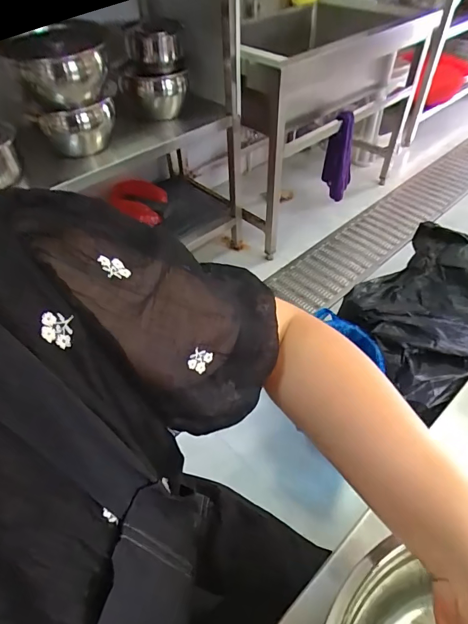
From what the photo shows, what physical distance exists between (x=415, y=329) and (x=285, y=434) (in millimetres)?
510

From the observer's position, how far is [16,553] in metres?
0.17

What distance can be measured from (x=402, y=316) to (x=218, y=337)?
1.05 metres

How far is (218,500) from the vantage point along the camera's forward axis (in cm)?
54.6

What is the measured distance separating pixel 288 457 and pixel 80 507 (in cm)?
112.9

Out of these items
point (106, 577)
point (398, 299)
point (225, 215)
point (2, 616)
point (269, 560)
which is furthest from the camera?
point (225, 215)

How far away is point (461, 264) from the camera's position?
47.70 inches

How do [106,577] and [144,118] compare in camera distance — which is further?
[144,118]

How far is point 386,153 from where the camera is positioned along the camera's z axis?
7.315 ft

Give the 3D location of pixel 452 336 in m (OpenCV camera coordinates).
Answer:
(0.629, 0.071, 1.129)

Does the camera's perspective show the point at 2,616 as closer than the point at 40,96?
Yes

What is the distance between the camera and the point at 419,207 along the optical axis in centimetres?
204.4

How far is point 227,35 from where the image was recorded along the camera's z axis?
1.20 meters

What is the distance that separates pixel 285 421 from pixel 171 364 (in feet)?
3.51

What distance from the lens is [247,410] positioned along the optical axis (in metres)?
0.29

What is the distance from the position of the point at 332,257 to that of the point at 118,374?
5.531 feet

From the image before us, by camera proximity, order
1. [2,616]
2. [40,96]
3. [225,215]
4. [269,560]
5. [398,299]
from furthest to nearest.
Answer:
[225,215]
[398,299]
[40,96]
[269,560]
[2,616]

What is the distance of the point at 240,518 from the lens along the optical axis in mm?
528

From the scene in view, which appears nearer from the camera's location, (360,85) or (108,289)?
(108,289)

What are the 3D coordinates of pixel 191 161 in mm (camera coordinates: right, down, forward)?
(-193, -690, 1794)

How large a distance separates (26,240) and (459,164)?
261.1 cm

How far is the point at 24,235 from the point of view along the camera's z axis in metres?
0.18

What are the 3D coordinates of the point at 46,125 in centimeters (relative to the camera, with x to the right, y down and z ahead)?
(-51.1, -51.0, 107.3)
